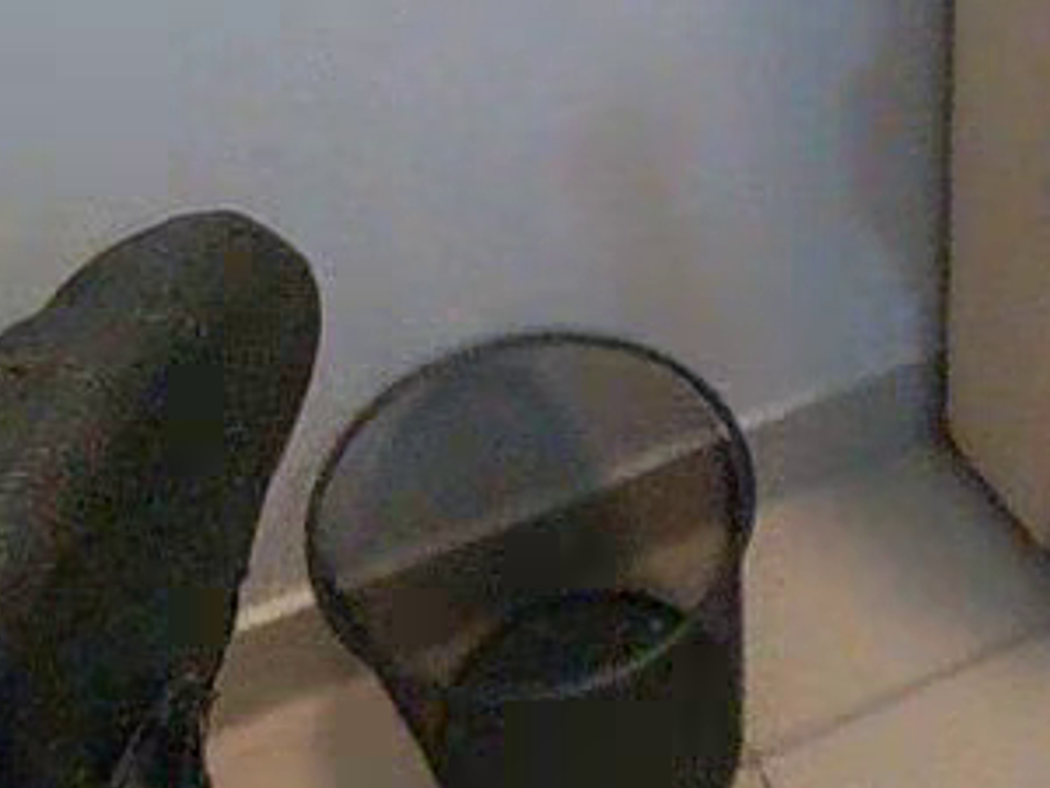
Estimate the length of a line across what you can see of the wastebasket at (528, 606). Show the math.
Real size ≈ 23.8 cm
Endpoints: (316, 596), (739, 617)
Size in pixels = √((739 - 316)² + (617 - 596)²) = 424 px
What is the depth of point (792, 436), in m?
1.022
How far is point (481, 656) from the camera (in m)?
0.957
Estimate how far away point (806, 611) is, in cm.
96.5
